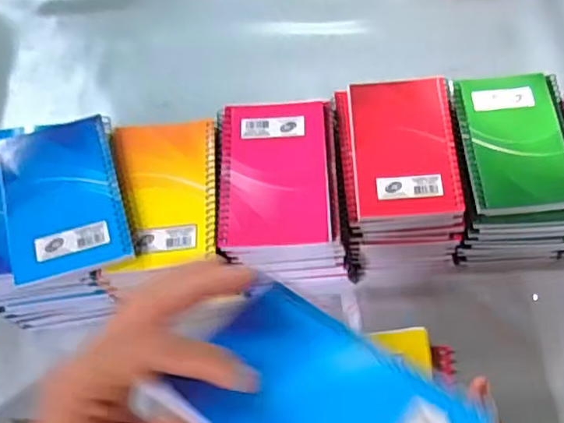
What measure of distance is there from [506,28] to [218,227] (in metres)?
0.405

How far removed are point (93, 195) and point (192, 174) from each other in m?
0.074

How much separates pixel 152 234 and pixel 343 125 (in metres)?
0.174

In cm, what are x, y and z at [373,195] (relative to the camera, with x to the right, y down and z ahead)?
(7.1, -1.2, 45.6)

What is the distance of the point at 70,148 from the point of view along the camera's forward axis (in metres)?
0.497

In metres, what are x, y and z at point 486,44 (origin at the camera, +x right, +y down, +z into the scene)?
(0.220, -0.179, 0.630)

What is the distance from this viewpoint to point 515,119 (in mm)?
479

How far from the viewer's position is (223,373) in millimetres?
253

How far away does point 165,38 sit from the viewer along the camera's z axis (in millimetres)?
696

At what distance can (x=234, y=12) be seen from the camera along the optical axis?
704 mm

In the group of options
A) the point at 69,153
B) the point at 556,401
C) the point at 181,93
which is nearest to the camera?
the point at 556,401

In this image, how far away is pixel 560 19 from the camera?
645 mm

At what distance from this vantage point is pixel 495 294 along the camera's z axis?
19.33 inches

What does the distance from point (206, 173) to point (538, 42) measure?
396 mm

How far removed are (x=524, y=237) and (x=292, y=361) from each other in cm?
27.6

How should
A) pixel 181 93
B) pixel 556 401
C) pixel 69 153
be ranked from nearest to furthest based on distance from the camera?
pixel 556 401, pixel 69 153, pixel 181 93

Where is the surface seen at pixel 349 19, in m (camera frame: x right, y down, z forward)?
(0.078, -0.213, 0.681)

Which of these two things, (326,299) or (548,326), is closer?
(548,326)

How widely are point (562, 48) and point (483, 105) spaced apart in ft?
0.689

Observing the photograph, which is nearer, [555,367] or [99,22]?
[555,367]

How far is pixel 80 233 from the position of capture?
454 mm

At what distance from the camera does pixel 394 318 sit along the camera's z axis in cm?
49.9

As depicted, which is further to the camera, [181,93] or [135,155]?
[181,93]
